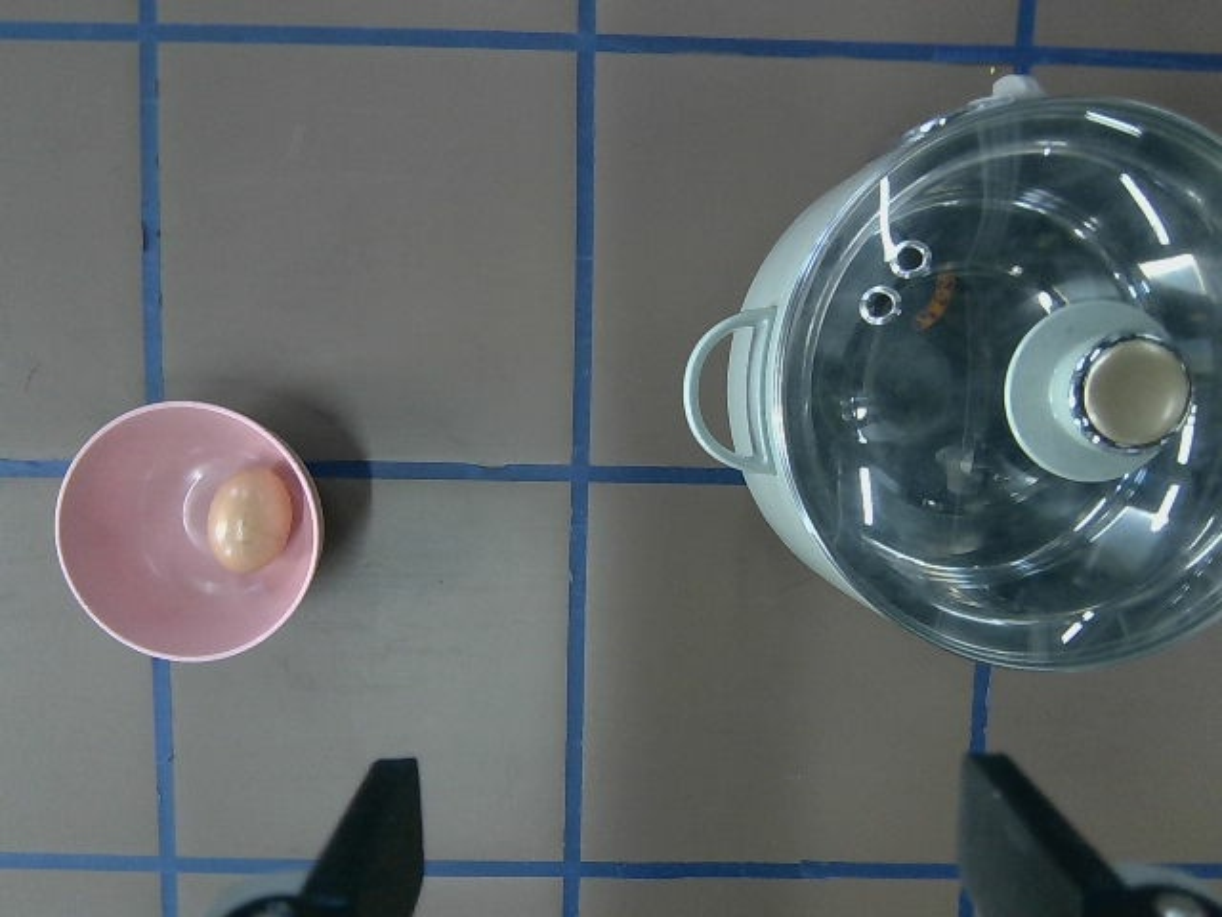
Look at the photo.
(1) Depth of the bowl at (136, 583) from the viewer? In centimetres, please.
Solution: The depth is 47.7 centimetres.
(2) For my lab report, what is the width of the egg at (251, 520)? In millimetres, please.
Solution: 54 millimetres
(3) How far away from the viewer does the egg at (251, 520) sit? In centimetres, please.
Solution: That's 47.0 centimetres.
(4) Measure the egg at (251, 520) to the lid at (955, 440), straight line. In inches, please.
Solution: roughly 14.7 inches
